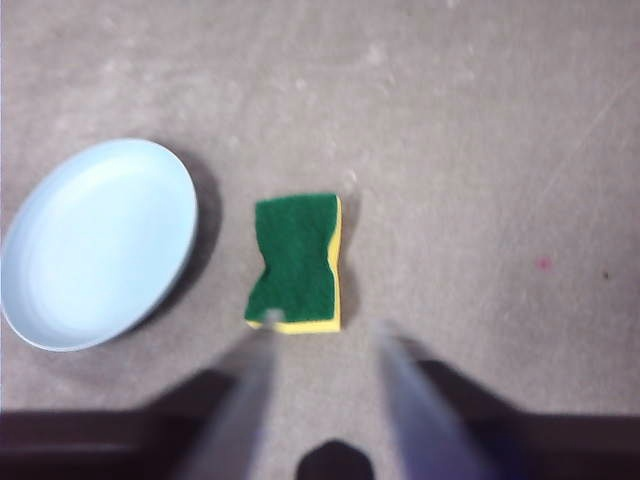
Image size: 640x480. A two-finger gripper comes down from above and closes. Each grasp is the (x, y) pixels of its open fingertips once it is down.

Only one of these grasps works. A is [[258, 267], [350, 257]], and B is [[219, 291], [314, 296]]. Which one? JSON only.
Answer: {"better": "A", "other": "finger_hits_object"}

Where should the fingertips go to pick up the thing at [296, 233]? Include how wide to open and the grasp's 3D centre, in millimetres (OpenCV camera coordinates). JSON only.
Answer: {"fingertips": [[256, 271], [354, 265]], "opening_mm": 81, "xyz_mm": [-19, 23, 351]}

